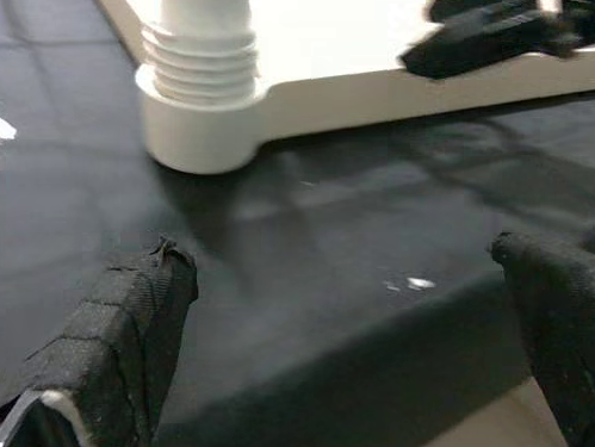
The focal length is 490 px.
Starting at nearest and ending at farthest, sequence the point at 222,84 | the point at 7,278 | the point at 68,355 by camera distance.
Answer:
1. the point at 68,355
2. the point at 7,278
3. the point at 222,84

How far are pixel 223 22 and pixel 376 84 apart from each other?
93 millimetres

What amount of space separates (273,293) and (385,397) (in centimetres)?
5.6

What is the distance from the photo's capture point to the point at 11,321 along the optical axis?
5.39 inches

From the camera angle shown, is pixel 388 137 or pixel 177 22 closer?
pixel 177 22

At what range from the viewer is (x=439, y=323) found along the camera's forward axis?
0.578ft

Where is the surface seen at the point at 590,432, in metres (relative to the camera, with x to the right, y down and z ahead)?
(0.044, 0.031, 0.072)

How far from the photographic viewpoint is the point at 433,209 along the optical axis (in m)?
0.210

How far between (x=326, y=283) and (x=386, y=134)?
0.113m

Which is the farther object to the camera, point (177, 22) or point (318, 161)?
point (318, 161)

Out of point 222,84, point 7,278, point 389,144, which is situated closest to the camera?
point 7,278

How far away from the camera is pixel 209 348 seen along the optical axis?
14.5cm

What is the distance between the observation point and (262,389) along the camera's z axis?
14.3cm

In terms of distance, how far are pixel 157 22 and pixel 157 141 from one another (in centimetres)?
4.5

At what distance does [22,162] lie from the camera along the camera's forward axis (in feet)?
0.608

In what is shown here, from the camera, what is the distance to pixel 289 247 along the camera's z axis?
0.585 feet

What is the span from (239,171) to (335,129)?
63 millimetres

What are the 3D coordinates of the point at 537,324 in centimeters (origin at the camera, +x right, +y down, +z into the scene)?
(4.4, 1.9, 8.9)

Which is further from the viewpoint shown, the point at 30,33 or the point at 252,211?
the point at 30,33

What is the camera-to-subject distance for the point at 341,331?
0.159 meters

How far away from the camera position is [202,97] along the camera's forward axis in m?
0.184

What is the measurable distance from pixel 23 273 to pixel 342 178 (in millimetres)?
127

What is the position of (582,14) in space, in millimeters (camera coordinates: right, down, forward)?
(131, -96, 217)
